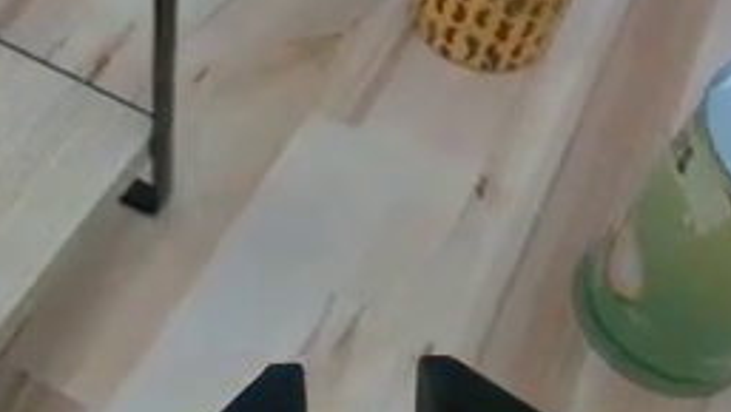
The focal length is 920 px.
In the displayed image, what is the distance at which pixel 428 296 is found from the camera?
13.00 inches

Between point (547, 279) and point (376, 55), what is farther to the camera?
point (376, 55)

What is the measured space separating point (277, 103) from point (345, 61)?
0.126 feet

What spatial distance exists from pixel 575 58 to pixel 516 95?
3.9 centimetres

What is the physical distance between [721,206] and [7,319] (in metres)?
0.198

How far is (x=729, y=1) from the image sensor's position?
455 millimetres

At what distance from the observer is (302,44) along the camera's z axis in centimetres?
38.8

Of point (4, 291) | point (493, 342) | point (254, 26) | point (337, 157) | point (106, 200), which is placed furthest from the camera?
point (254, 26)

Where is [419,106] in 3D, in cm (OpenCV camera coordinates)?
(2.1, -4.0, 38.1)

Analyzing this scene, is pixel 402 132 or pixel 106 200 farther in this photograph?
pixel 402 132

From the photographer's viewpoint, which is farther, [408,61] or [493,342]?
[408,61]

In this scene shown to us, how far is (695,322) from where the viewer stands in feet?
0.965

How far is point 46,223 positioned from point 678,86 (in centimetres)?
28.0

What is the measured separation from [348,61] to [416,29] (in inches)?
1.46

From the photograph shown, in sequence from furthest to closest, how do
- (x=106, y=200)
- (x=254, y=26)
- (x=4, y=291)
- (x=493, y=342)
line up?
(x=254, y=26) > (x=493, y=342) > (x=106, y=200) > (x=4, y=291)

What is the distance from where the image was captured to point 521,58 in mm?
397

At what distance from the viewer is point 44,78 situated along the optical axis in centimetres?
29.3

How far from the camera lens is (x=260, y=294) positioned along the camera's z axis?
31.7cm

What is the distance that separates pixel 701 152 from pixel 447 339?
0.105 m

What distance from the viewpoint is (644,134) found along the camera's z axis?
39.5 cm

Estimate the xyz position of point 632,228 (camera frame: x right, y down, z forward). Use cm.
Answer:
(8.4, 0.7, 30.1)

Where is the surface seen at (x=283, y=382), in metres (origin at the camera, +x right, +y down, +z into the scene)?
(-0.009, 0.019, 0.099)

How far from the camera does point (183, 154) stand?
34.4cm
